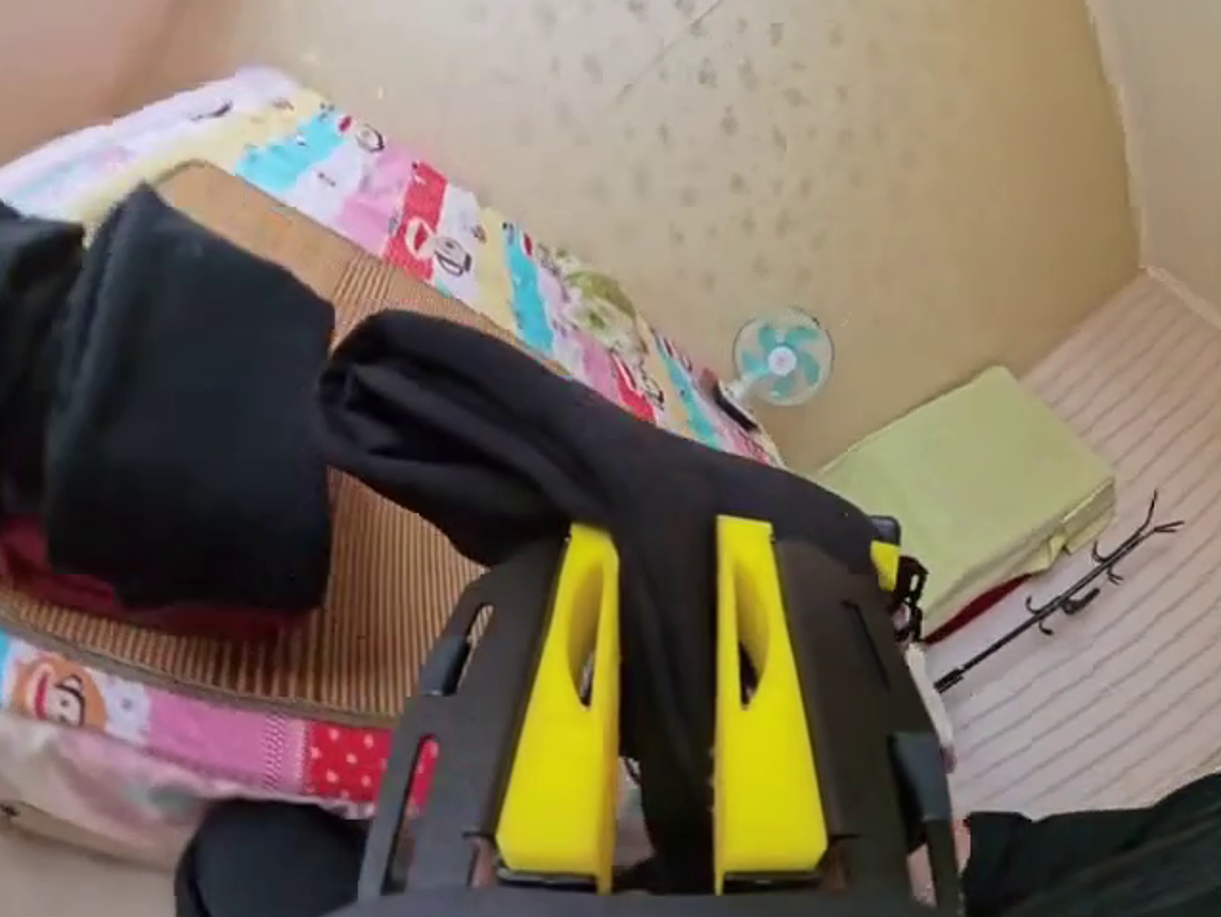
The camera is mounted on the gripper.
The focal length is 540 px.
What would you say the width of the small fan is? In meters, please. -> Roughly 0.39 m.
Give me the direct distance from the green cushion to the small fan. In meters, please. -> About 1.23 m apart.
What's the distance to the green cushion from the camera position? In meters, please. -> Estimated at 2.44 m.
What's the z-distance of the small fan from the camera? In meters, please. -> Its depth is about 2.01 m.
